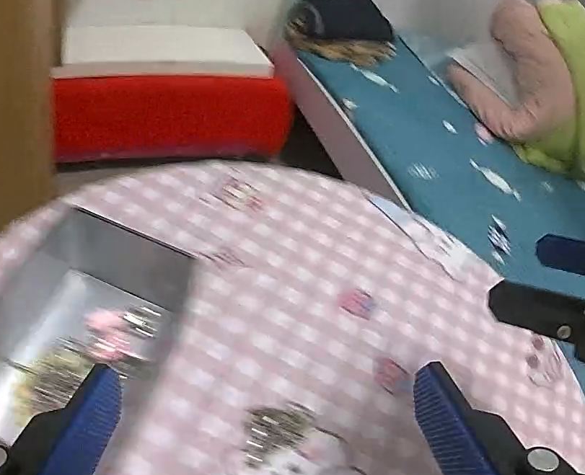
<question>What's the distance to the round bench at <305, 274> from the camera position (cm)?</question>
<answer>roughly 35.8 cm</answer>
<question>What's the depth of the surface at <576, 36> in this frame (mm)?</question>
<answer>roughly 1217 mm</answer>
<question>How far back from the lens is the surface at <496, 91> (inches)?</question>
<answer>roughly 55.7 in</answer>
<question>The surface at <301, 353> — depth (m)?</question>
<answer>roughly 0.308 m</answer>
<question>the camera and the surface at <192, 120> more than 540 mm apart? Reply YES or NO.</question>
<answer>YES</answer>
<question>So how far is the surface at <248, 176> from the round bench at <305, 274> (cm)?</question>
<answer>roughly 12.0 cm</answer>
